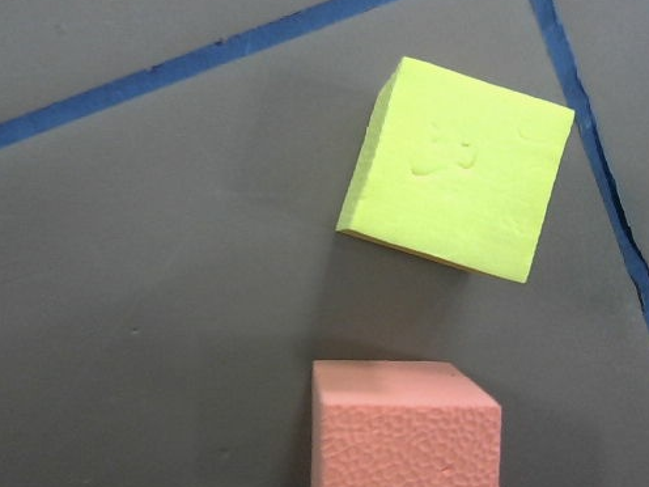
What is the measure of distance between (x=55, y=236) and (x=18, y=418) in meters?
0.078

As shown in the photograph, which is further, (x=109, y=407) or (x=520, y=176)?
(x=109, y=407)

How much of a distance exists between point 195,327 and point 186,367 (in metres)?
0.017

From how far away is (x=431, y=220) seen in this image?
7.85 inches

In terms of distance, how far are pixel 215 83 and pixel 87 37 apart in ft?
0.183

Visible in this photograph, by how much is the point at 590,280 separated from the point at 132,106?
8.16 inches

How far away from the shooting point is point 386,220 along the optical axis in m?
0.199

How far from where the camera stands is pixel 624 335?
0.869 feet

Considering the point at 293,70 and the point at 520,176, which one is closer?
the point at 520,176

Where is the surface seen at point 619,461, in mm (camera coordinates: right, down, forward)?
(128, 95, 266)

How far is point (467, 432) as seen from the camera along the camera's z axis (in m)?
0.200

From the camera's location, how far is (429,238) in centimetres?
19.9

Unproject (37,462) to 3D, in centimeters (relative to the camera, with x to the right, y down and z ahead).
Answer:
(-12.1, 9.2, 25.3)

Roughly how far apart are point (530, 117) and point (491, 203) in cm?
3.1

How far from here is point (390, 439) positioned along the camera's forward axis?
0.653 ft

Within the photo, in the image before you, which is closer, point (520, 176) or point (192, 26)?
point (520, 176)

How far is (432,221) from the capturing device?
199 mm

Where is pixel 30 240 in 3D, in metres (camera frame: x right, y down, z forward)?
(-0.122, -0.001, 0.250)

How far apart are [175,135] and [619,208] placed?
19.1 centimetres

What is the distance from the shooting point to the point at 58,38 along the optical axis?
249mm

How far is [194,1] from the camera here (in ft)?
0.826
